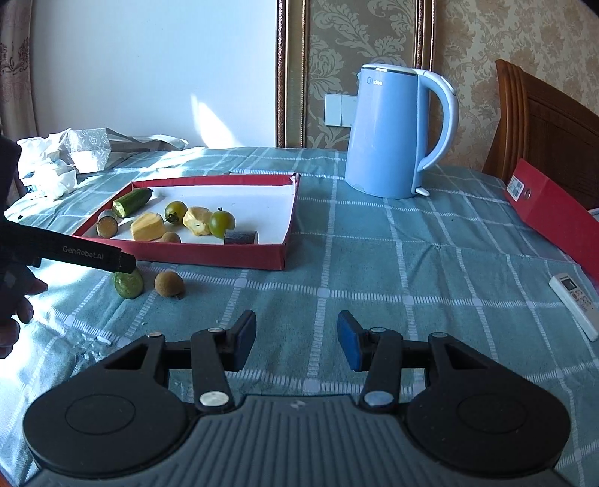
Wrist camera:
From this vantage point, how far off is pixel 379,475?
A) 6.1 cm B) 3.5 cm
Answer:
B
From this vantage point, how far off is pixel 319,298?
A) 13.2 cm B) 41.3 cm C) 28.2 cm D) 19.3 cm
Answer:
C
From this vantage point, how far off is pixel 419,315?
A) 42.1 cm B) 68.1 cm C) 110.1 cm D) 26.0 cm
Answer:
D
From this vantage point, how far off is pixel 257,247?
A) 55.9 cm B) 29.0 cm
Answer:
B
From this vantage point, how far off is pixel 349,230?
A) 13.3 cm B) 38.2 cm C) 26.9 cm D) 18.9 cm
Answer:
B
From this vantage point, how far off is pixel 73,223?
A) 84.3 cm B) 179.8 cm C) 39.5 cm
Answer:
C
